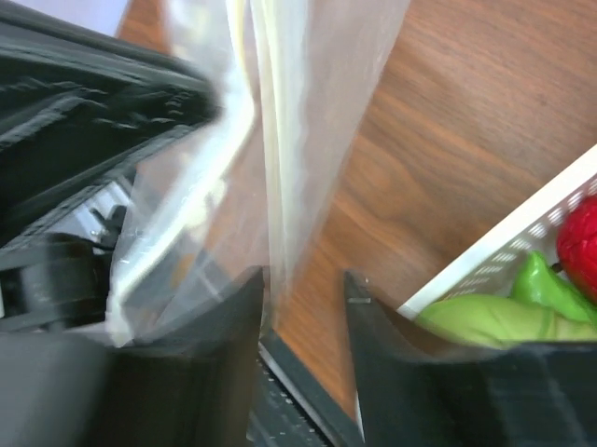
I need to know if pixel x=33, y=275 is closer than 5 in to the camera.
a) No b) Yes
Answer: a
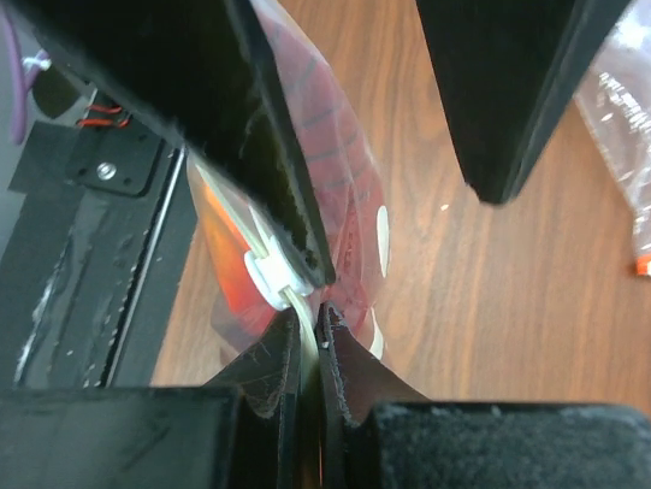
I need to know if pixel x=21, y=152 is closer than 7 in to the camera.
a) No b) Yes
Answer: a
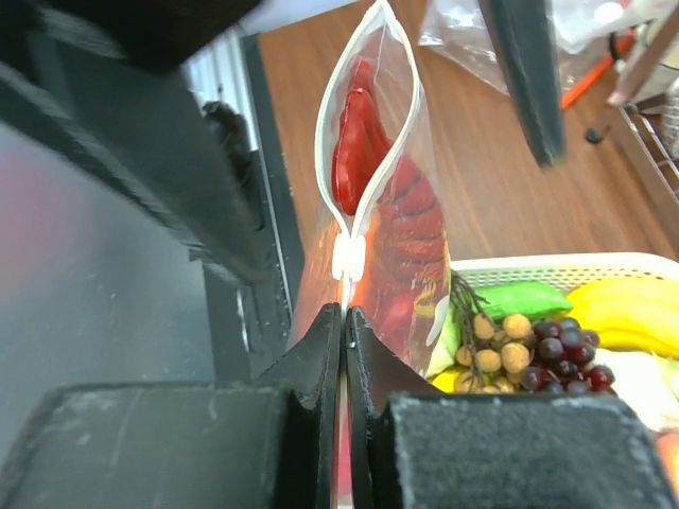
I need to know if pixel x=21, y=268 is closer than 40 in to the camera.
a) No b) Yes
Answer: b
